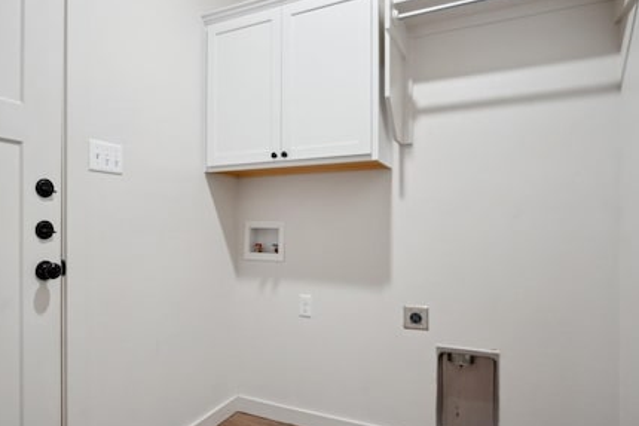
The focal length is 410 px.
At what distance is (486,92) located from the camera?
6.54 feet

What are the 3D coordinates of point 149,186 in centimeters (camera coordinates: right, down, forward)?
(-77, -12, 178)

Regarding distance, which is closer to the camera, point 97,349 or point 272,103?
point 97,349

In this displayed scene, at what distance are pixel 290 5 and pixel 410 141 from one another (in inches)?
34.5

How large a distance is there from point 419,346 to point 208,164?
143 centimetres

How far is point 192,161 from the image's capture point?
6.84 feet

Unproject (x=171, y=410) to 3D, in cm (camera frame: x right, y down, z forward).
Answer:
(-72, 96, 186)

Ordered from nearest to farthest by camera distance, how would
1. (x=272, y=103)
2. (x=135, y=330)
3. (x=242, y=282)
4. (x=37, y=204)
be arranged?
(x=37, y=204), (x=135, y=330), (x=272, y=103), (x=242, y=282)

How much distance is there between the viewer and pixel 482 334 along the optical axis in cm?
195

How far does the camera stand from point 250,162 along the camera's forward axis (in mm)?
2073

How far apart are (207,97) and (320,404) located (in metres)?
1.79

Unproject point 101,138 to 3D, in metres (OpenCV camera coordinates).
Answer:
(-0.86, -0.29, 1.54)

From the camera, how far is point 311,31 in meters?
1.98

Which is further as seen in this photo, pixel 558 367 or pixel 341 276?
pixel 341 276

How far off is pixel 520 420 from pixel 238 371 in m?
1.47

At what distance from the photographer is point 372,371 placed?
212 centimetres

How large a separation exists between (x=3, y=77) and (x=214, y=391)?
5.89 feet

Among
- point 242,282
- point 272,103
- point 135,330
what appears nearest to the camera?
point 135,330

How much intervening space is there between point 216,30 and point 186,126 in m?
0.55

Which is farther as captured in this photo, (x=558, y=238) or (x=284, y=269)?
(x=284, y=269)

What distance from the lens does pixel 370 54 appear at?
1.86 meters

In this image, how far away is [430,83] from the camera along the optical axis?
2086mm

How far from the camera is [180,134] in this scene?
1997mm
